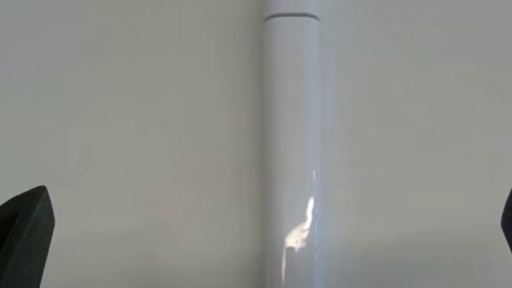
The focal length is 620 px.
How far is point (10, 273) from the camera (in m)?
0.10
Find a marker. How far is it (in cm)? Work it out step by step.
Position in the image: (291, 5)
Endpoints: (265, 172), (321, 172)
Size in pixels = 321 − 265 = 56 px
Physical size ≈ 1.7 cm
Distance = focal length × physical size / size in pixels = 620 × 1.7 / 56 = 18.8 cm
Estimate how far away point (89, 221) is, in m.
0.19
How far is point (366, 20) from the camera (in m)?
0.20
